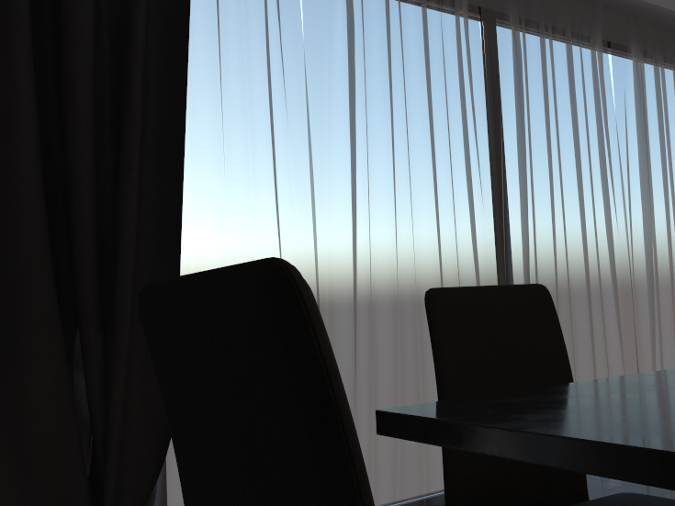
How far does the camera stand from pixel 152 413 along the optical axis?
2.89 metres

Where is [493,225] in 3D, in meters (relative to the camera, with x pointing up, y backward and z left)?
(0.14, -4.07, -0.80)

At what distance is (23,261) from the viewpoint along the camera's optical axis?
8.69 ft

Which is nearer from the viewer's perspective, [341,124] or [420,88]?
[341,124]

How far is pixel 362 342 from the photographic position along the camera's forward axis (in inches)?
141

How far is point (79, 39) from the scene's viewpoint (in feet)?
9.10

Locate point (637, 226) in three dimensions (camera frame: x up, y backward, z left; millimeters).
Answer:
(161, -4767, -1831)

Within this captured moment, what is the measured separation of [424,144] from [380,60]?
0.45 metres

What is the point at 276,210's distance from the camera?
3325mm

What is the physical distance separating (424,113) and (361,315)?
103cm

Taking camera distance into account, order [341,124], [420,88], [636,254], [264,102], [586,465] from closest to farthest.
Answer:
[586,465] < [264,102] < [341,124] < [420,88] < [636,254]

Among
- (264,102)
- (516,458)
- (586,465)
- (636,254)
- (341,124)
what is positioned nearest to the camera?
(586,465)

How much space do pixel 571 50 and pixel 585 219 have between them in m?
0.97

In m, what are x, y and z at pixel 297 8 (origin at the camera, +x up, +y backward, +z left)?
(1.06, -3.52, 0.17)

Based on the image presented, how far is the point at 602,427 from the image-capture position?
3.22ft

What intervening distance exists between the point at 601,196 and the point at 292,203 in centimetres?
207

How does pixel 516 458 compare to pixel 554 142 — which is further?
pixel 554 142

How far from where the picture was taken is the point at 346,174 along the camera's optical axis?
11.6ft

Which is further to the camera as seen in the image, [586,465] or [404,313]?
[404,313]

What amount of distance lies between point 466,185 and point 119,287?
72.1 inches

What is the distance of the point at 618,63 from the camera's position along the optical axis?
479cm

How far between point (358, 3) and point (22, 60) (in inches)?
62.8

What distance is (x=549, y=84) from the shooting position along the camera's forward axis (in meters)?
4.42
